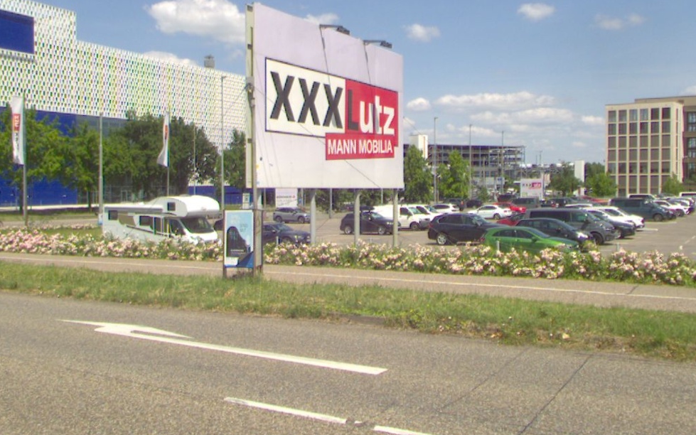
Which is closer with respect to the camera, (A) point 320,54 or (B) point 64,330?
(B) point 64,330

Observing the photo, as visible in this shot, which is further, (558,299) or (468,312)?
(558,299)

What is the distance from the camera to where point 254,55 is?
1636 cm

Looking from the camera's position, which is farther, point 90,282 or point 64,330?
point 90,282

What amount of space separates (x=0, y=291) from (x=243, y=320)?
5.64m

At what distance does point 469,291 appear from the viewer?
34.9 feet

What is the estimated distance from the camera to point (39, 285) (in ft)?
39.5

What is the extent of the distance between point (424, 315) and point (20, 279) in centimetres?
799

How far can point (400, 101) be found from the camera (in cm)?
2306

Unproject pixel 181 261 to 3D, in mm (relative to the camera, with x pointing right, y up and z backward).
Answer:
(-3935, -998, -16283)

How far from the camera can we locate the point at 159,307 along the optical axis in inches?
403

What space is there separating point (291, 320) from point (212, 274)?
13.5 ft

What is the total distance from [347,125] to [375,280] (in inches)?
334

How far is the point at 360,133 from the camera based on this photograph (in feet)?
68.0

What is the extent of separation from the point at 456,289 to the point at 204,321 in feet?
13.6

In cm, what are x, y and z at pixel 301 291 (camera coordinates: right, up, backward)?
(-67, -101, -993)

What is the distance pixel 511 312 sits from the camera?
28.1 feet

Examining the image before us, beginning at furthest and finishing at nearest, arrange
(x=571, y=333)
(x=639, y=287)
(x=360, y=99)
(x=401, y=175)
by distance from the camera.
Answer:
(x=401, y=175), (x=360, y=99), (x=639, y=287), (x=571, y=333)

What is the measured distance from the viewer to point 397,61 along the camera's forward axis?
22.7 m

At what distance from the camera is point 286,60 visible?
17361mm

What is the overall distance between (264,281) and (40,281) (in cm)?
456

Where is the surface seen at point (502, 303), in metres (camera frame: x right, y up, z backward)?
(1.96, -1.05, -9.04)

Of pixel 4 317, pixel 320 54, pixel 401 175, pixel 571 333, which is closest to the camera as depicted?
pixel 571 333
